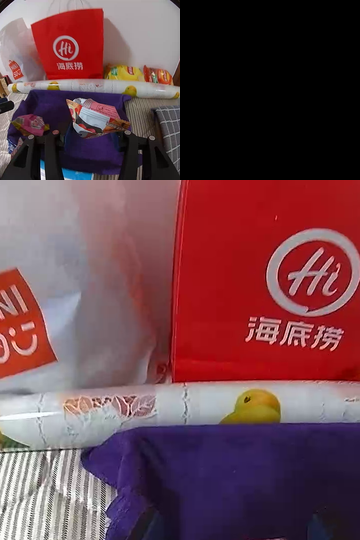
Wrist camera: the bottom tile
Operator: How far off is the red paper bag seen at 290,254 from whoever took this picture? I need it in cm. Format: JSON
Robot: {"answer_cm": 22.7}
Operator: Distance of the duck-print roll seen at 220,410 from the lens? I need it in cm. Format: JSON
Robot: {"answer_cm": 24.7}
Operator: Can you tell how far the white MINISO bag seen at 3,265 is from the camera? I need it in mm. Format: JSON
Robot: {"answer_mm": 187}
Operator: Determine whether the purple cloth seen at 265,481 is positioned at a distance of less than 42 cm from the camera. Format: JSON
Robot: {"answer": true}
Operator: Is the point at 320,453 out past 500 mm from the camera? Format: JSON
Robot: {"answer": false}
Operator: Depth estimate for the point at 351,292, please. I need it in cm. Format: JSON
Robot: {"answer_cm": 24.4}
